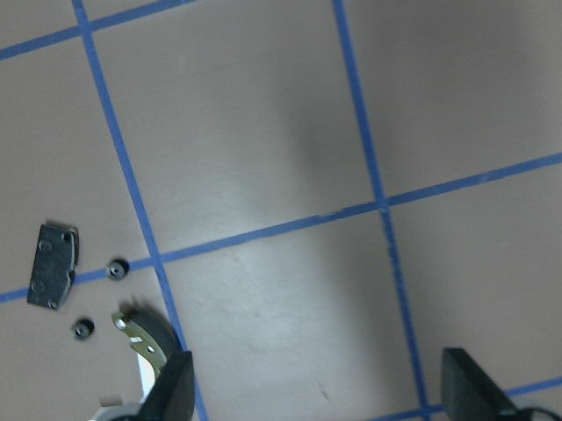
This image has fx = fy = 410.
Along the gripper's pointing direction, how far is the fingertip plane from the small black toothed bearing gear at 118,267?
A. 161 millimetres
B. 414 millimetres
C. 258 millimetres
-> C
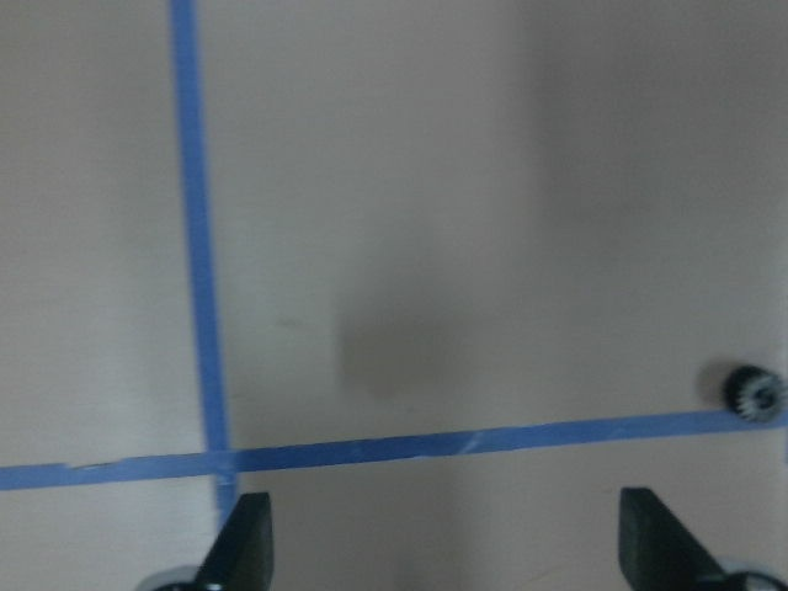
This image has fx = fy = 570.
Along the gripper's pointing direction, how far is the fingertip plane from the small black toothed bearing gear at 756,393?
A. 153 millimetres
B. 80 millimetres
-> B
